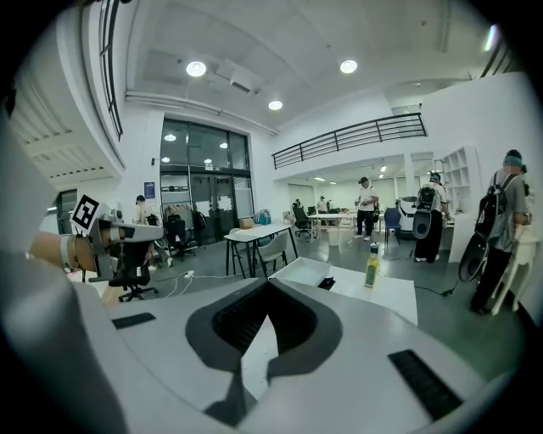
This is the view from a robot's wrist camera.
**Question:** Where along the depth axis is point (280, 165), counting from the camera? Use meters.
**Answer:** 6.046 m

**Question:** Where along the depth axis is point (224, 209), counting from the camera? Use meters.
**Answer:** 4.804 m

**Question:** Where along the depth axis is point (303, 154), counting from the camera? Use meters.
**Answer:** 5.137 m

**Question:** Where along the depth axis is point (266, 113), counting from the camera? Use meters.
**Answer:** 4.919 m

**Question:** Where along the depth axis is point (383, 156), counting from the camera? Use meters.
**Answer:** 3.008 m

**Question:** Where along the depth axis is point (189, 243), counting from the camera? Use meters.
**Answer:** 3.600 m

